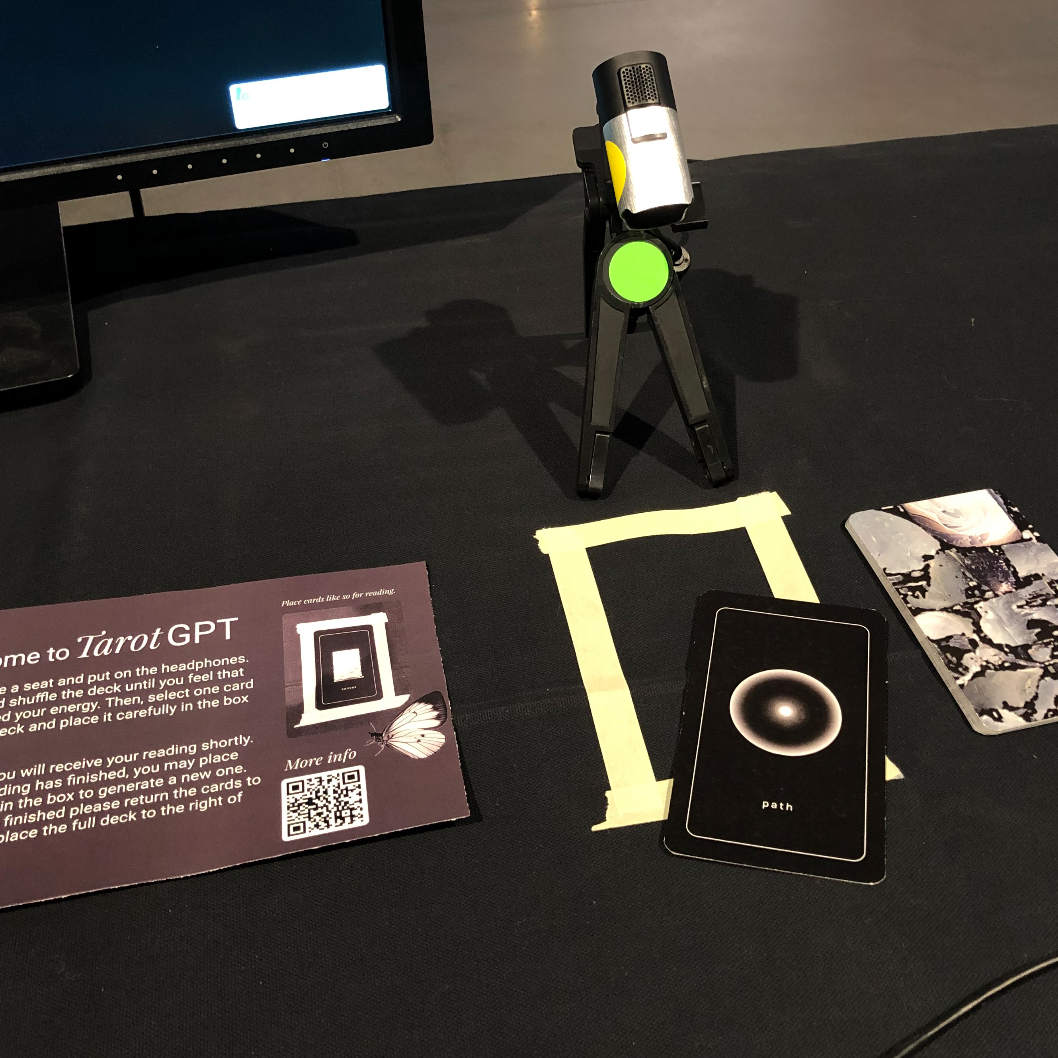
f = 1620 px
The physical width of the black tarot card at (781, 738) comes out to 70 millimeters.
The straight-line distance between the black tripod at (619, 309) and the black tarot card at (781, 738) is 178 millimeters.
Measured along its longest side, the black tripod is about 149 millimeters.
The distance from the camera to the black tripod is 629 millimeters.
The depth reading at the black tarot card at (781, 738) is 553 millimeters.
